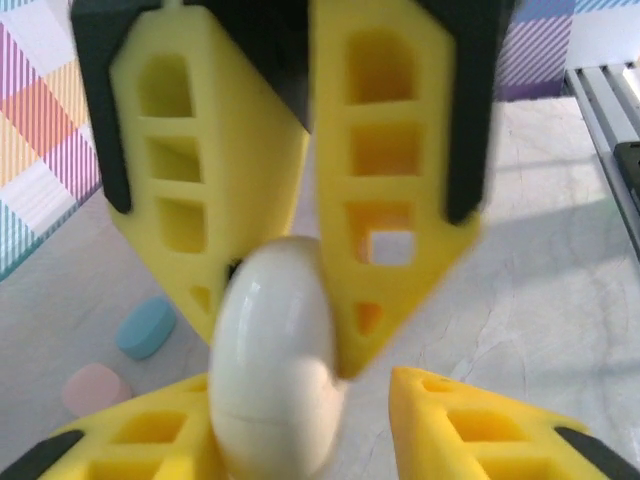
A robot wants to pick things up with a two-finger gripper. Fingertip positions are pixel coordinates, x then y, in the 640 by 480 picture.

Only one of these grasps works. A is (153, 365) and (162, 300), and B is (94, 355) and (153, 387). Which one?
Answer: A

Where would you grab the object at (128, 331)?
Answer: [[126, 365], [178, 305]]

